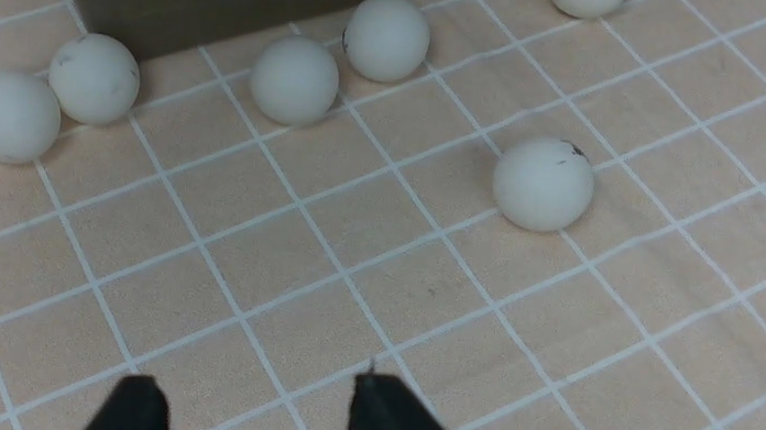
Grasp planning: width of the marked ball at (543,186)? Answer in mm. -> 39 mm
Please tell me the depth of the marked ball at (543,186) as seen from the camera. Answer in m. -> 0.401 m
